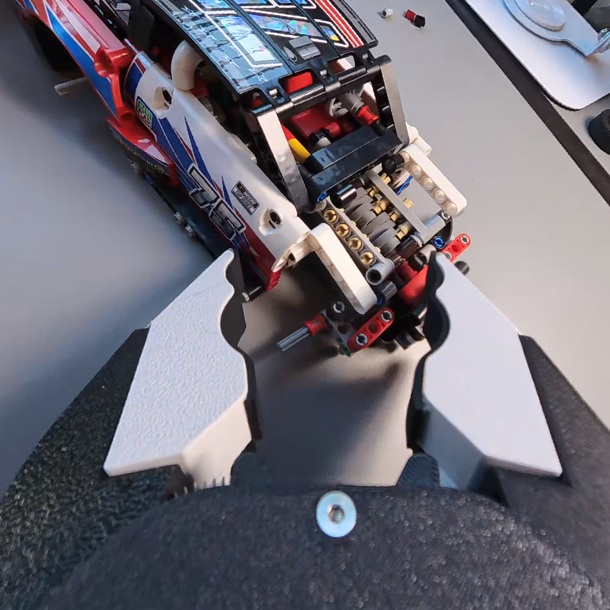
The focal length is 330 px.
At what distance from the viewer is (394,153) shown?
13.7cm

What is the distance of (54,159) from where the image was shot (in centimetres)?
16.0

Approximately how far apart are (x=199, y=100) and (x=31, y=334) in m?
0.109

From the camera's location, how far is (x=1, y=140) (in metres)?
0.158

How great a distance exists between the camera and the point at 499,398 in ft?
0.227

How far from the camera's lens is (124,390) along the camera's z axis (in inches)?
3.10

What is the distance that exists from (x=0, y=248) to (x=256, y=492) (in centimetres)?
15.3

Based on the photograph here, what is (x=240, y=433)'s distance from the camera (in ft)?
0.245

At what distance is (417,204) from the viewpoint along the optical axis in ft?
0.602

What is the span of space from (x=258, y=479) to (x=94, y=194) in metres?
0.154

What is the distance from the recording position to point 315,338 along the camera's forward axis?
0.159 metres

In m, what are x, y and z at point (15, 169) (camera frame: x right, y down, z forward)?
(-0.124, -0.060, 0.155)

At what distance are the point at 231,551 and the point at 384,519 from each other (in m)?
0.022

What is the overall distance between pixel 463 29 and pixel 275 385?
1.123 feet

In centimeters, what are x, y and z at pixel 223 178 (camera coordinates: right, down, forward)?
(-3.0, -4.9, 12.7)

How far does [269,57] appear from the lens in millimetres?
111

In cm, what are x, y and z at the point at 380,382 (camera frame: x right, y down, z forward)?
(3.8, 3.6, 15.9)

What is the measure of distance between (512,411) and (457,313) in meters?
0.032
